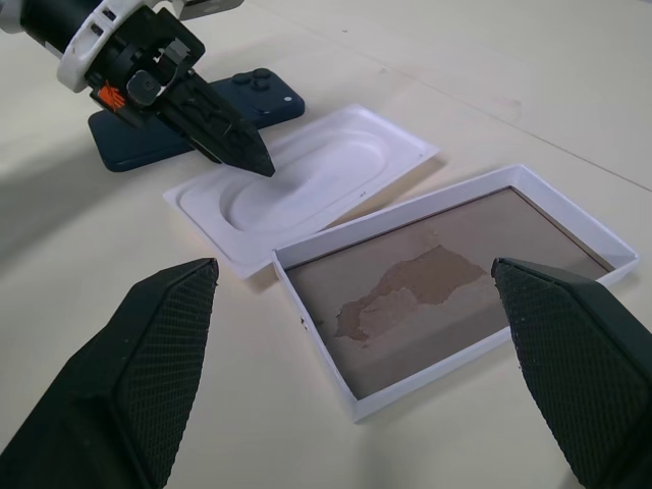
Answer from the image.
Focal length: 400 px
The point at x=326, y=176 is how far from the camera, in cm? approximately 28.5 cm
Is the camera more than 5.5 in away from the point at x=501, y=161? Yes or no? yes
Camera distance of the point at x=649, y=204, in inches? approximately 10.0 in
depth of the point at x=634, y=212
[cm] approximately 25.1 cm
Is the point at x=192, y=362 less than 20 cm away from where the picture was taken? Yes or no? yes
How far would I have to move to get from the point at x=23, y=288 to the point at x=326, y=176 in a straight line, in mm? approximately 199 mm
